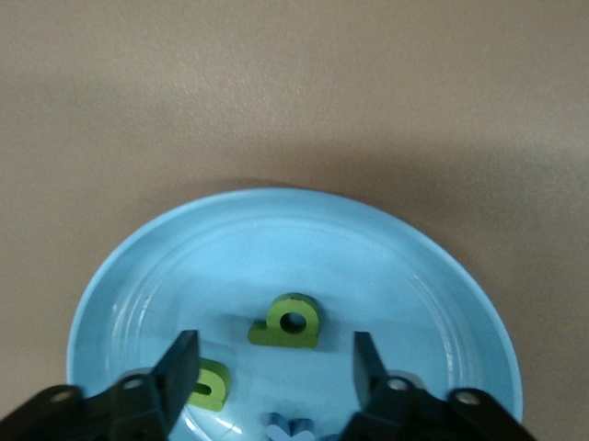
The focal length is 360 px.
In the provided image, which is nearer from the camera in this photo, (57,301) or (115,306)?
(115,306)

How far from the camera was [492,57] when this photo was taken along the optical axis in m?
0.141

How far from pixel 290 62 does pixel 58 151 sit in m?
0.117

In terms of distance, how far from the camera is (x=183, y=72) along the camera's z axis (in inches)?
6.05

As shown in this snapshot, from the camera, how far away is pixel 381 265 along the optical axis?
158mm

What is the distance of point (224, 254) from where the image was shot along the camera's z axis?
0.543ft

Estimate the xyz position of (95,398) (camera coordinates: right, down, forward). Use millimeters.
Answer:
(-64, 55, 112)

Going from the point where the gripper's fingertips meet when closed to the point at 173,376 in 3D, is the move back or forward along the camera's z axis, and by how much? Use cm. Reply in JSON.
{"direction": "back", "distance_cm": 3.9}

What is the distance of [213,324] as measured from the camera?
0.578ft

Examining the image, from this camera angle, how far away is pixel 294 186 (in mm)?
160

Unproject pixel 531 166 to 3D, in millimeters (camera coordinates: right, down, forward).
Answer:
(98, -24, 148)

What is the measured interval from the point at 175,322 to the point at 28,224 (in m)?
0.089

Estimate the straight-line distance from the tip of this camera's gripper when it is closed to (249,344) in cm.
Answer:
1.8

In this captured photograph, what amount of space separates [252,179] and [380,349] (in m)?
0.101

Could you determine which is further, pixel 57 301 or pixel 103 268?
pixel 57 301

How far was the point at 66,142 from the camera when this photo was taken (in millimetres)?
166

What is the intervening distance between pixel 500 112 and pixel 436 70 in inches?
1.24

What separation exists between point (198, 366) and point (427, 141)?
13.9cm

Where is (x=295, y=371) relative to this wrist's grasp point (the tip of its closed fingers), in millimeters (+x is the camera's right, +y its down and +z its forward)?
(10, 11, 13)

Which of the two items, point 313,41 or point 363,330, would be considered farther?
point 363,330

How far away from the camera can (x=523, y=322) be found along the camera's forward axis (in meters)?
0.164

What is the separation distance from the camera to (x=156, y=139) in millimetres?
161

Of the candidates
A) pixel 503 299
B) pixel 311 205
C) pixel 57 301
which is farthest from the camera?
pixel 57 301

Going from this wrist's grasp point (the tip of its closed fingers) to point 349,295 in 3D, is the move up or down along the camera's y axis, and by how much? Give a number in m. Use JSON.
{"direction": "up", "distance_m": 0.029}

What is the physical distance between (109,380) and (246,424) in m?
0.073

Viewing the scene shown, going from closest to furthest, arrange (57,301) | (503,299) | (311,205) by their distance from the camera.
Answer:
(311,205) → (503,299) → (57,301)

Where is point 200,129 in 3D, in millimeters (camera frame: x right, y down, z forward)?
(-43, -43, 159)
